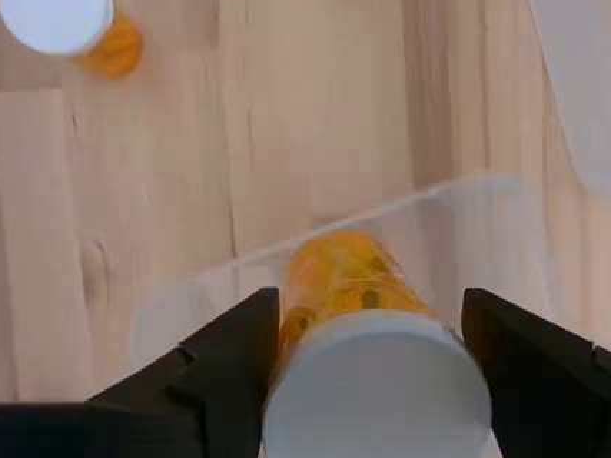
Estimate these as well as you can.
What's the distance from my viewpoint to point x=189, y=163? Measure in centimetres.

28.1

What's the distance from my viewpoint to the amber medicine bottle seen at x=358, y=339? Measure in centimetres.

7.8

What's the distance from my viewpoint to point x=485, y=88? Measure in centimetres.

28.4

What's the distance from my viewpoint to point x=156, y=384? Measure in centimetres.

6.3

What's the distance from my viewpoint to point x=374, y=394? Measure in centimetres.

8.1

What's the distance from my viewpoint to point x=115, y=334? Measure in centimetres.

28.8

